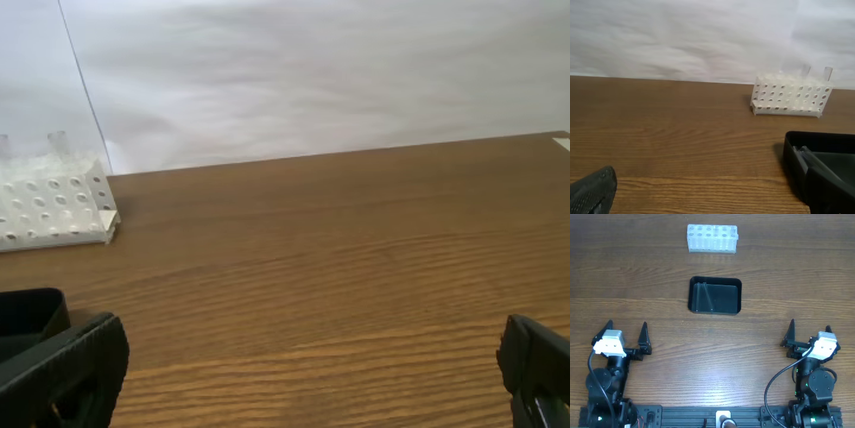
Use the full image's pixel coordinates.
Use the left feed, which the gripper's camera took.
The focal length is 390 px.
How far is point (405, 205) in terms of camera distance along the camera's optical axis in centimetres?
48.3

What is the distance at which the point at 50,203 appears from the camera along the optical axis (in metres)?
0.437

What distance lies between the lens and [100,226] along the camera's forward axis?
1.491 feet

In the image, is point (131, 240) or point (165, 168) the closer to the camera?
point (131, 240)

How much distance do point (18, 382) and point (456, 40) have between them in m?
0.646

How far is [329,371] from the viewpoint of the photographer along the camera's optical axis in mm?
286

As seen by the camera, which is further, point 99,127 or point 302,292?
point 99,127

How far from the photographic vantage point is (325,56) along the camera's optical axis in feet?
1.844

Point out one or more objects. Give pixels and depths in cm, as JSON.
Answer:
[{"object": "rack", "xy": [22, 205], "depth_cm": 43.6}]

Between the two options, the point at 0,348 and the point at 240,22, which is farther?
the point at 240,22

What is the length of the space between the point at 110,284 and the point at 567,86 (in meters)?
0.734

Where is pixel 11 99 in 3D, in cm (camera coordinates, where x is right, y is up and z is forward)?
(-37.1, 15.6, 55.4)

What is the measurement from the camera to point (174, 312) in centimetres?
35.4

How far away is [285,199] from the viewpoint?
1.692 ft

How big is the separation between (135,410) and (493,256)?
34.7 centimetres

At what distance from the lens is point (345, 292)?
35.7cm

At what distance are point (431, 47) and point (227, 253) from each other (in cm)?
42.7

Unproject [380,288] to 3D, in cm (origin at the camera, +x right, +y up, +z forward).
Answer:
(9.0, -6.9, 35.8)
